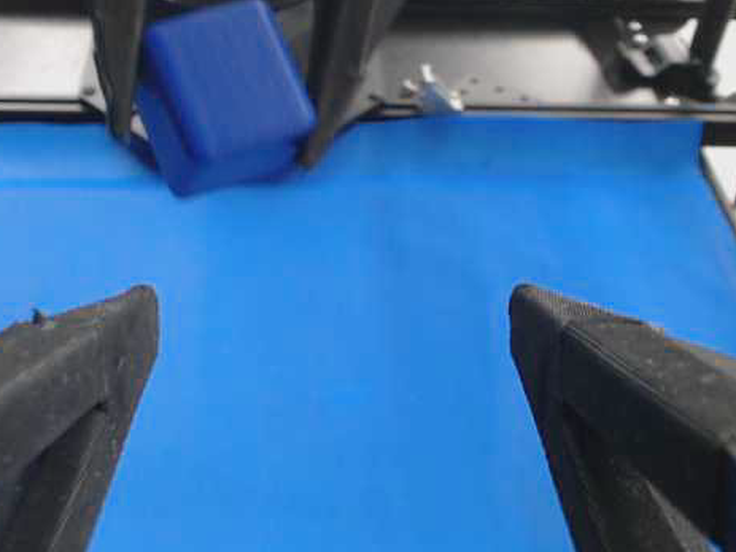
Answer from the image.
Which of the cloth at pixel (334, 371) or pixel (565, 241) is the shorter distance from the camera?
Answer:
the cloth at pixel (334, 371)
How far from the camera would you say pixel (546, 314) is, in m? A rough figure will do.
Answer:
0.15 m
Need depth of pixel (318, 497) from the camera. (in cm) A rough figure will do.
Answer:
47 cm
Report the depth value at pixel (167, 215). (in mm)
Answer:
594 mm
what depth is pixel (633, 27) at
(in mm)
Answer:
797 mm
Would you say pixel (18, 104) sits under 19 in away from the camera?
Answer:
no
